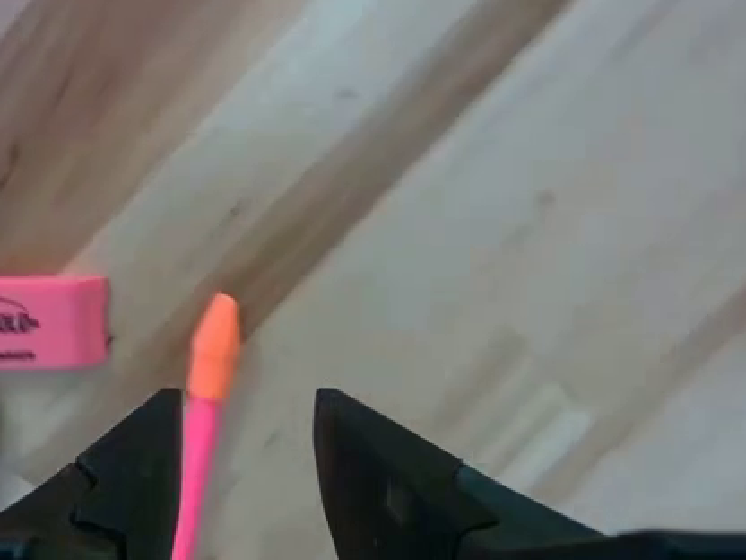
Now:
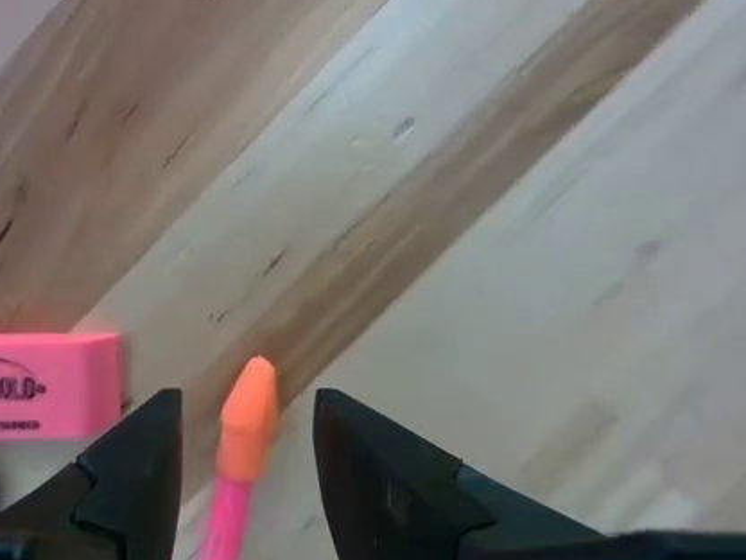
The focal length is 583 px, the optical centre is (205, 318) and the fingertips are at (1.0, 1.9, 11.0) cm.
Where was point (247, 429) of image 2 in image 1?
[216, 355]
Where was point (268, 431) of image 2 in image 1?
[233, 357]
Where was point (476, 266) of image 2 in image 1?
[404, 214]
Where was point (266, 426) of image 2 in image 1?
[232, 353]
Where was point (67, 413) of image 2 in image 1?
[59, 345]
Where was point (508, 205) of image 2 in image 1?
[430, 162]
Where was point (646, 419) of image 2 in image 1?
[549, 346]
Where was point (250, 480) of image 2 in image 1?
[219, 401]
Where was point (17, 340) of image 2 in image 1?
[13, 281]
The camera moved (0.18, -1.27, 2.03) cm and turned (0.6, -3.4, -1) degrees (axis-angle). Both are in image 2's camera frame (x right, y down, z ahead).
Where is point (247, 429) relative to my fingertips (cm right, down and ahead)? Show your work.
Match in image 1: (216, 355)
Lens distortion: small
With the camera's turn undone = (216, 355) rotated by (-0.6, 3.4, 1) degrees = (250, 362)
Parallax in y = 362 - 429 = -67 px
Pixels from centre = 362 - 318 = 44 px
Depth = (focal length * move down - pixels from centre * move ahead) / parallax = (583 * (-1.27) - 44 * 2.03) / (-67) = (-740.41 - 89.32) / (-67) = -829.73 / (-67) = 12.4 cm
Right of the camera = (x - centre x) * depth / focal length = (247 - 205) * 12.4 / 583 = 0.9 cm
Down from the camera = (y - centre y) * depth / focal length = (429 - 318) * 12.4 / 583 = 2.4 cm
Offset = (right, down, depth) - fingertips = (0.9, 2.4, 12.4) - (1.0, 1.9, 11.0) = (-0.1, 0.5, 1.4) cm
Between the fingers? maybe
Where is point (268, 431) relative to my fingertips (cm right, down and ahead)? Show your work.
Match in image 1: (233, 357)
Lens distortion: small
With the camera's turn undone = (233, 357) rotated by (-0.6, 3.4, 1) degrees = (267, 364)
Parallax in y = 364 - 431 = -67 px
Pixels from centre = 364 - 318 = 46 px
Depth = (focal length * move down - pixels from centre * move ahead) / parallax = (583 * (-1.27) - 46 * 2.03) / (-67) = (-740.41 - 93.38) / (-67) = -833.79 / (-67) = 12.4 cm
Right of the camera = (x - centre x) * depth / focal length = (268 - 205) * 12.4 / 583 = 1.3 cm
Down from the camera = (y - centre y) * depth / focal length = (431 - 318) * 12.4 / 583 = 2.4 cm
Offset = (right, down, depth) - fingertips = (1.3, 2.4, 12.4) - (1.0, 1.9, 11.0) = (0.3, 0.5, 1.4) cm
Between the fingers? maybe
